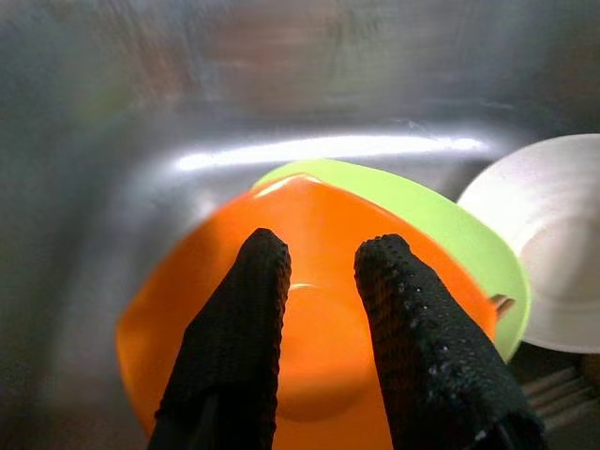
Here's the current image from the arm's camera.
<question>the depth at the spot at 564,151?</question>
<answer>27.9 cm</answer>
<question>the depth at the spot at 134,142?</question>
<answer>30.4 cm</answer>
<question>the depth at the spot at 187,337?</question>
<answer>6.4 cm</answer>
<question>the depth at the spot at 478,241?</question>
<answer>27.1 cm</answer>
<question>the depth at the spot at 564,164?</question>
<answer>28.0 cm</answer>
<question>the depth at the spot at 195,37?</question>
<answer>28.1 cm</answer>
